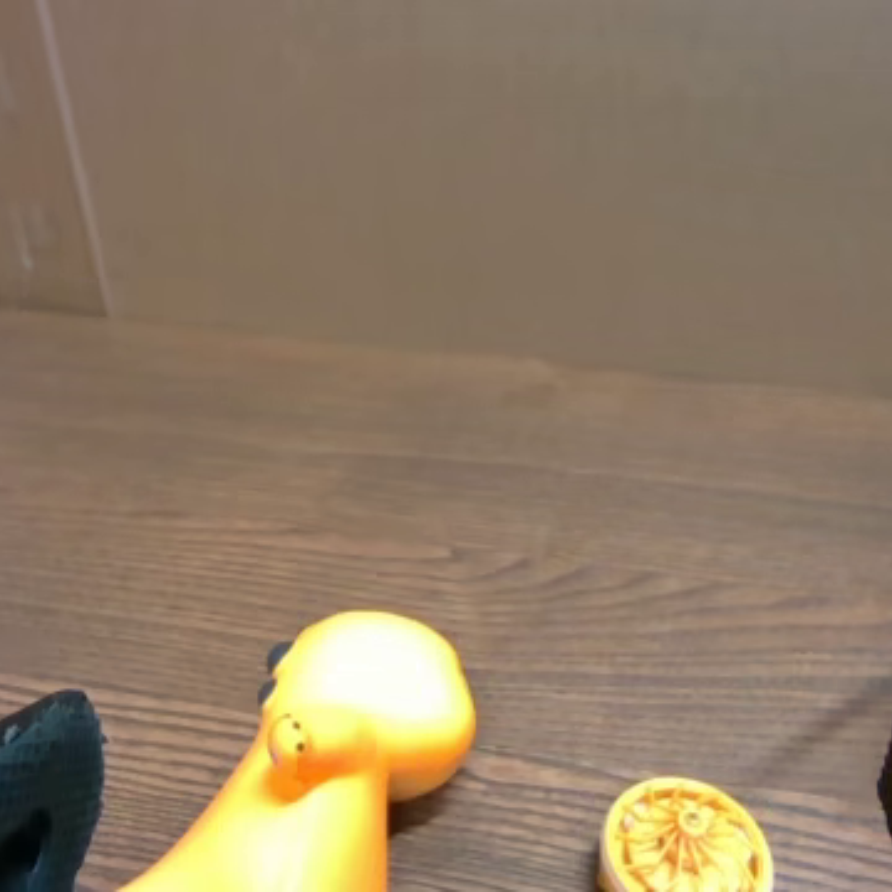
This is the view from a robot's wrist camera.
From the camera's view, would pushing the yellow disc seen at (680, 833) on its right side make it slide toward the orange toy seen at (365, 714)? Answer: yes
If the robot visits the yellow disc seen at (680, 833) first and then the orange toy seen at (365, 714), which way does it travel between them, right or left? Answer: left
